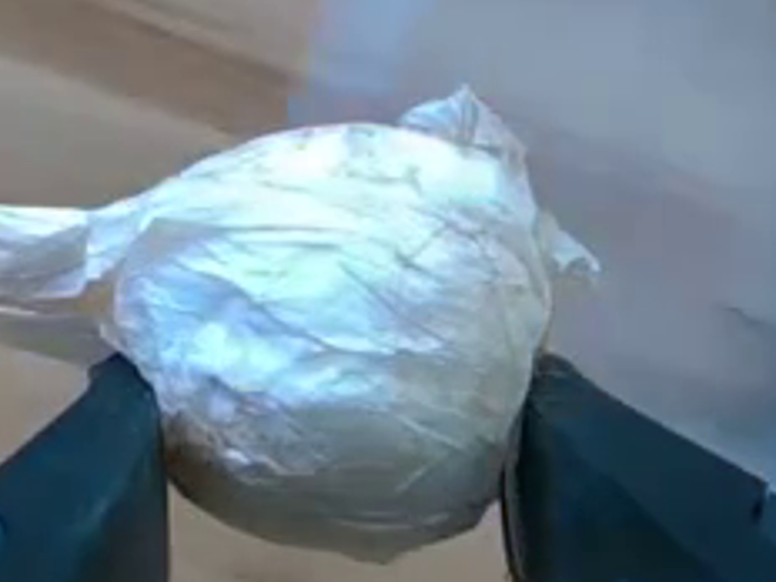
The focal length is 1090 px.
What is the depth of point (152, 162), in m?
0.219
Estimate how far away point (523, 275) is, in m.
0.097
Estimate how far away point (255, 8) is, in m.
0.218
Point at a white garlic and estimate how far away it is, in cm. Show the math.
Position in the image: (332, 332)
Endpoints: (224, 151), (307, 547)
Apparent size = sqrt((307 - 224)^2 + (547 - 151)^2) = 405 px
Physical size: about 3.7 cm
Distance from the camera = focal length * physical size / apparent size = 1090 * 3.7 / 405 = 10.0 cm
